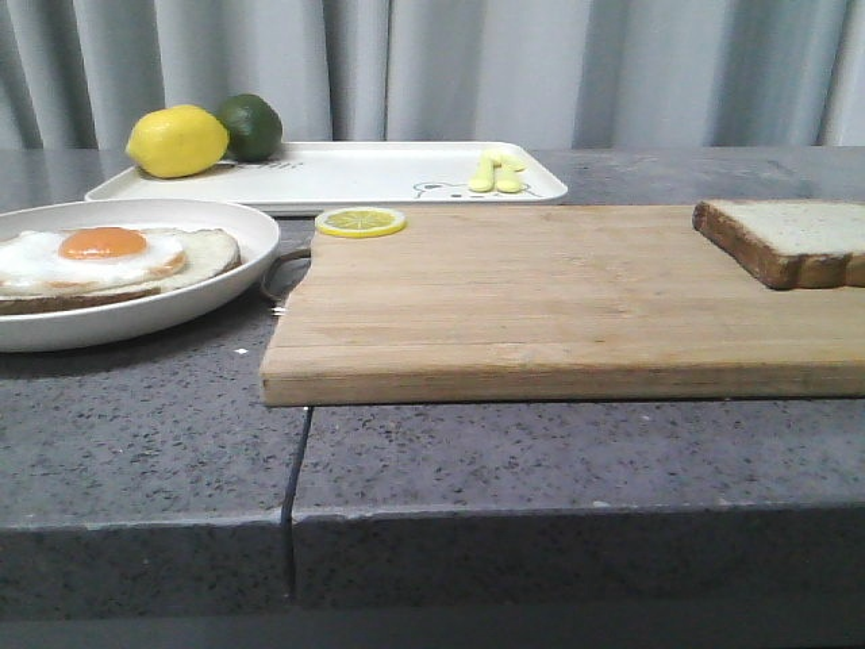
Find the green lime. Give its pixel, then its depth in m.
(253, 123), 0.656 m
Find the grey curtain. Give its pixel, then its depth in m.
(76, 75), 0.852 m
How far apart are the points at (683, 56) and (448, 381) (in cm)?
70.1
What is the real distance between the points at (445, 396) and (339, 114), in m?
0.636
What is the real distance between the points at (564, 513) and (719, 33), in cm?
74.8
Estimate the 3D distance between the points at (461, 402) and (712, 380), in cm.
9.9
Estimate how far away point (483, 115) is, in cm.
84.0
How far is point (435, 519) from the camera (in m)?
0.207
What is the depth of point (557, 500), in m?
0.210
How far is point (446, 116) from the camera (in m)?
0.820
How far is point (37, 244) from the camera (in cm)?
35.0
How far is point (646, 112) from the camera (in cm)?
84.3
